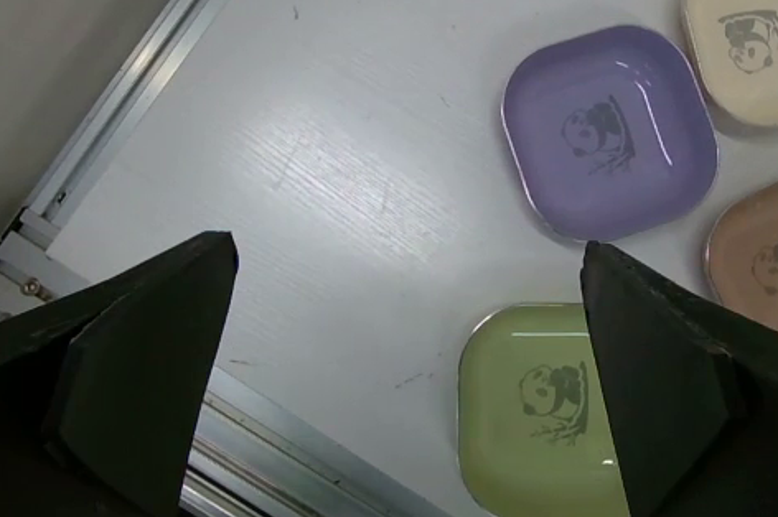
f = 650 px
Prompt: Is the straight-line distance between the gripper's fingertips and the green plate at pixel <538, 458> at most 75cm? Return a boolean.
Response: true

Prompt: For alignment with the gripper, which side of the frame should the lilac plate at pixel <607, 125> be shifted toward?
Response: left

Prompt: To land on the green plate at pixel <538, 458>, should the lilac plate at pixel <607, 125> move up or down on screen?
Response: down

